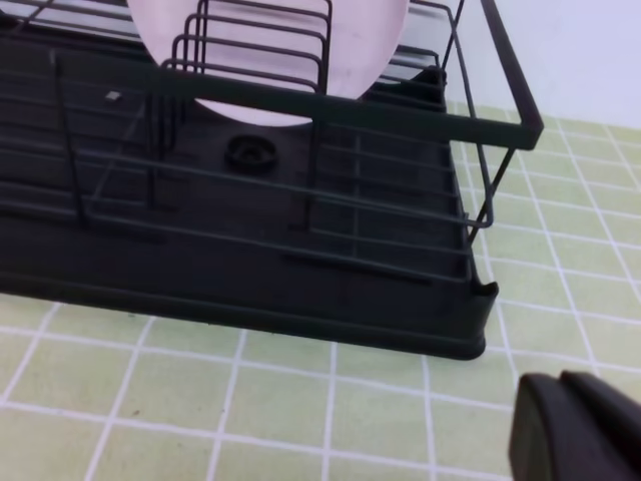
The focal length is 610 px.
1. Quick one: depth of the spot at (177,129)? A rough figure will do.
The spot at (177,129) is at a depth of 458 mm.
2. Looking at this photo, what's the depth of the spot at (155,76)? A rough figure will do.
The camera sees the spot at (155,76) at a depth of 276 mm.
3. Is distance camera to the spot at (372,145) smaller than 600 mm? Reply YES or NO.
YES.
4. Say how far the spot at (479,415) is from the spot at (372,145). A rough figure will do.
The distance separating the spot at (479,415) and the spot at (372,145) is roughly 240 mm.
